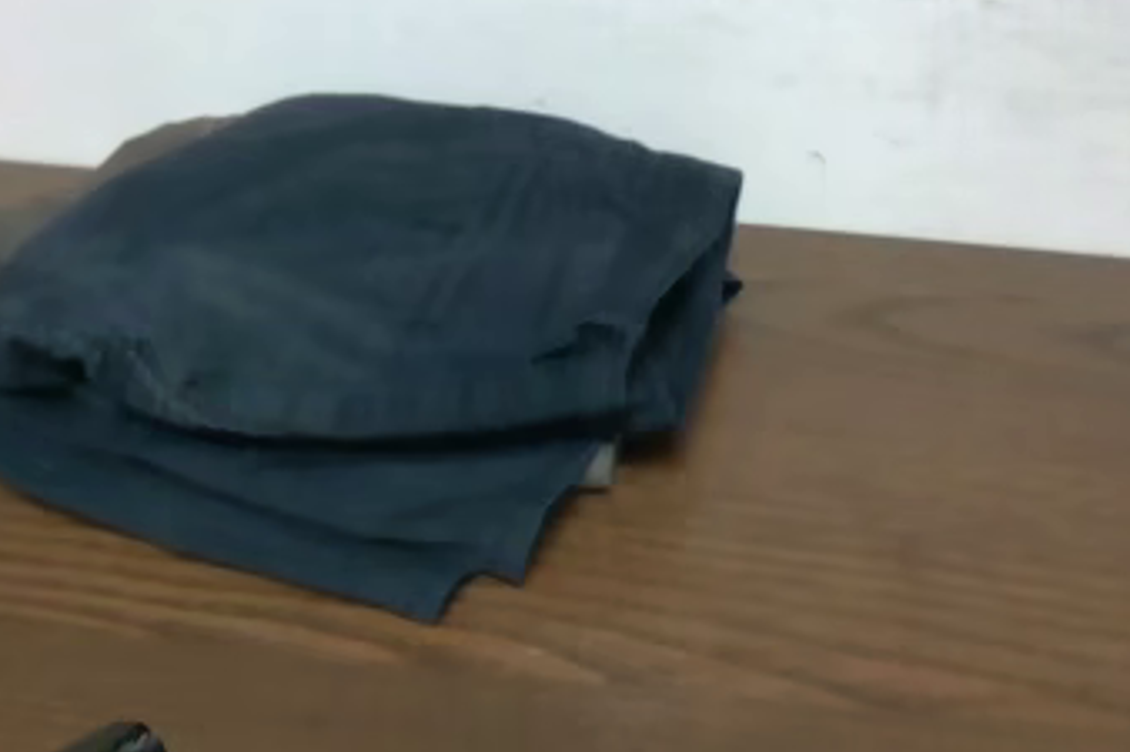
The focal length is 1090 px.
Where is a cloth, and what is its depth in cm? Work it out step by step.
Location: (319, 345)
Opposite edges: (31, 241), (681, 422)
Span in the image = sqrt((681 - 31)**2 + (422 - 241)**2) = 675 px
True span ~ 24.2 cm
Distance = focal length * true span / span in the image = 1090 * 24.2 / 675 = 39.1 cm
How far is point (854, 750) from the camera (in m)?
0.30
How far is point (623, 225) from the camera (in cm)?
44.5
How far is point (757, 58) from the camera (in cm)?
54.6
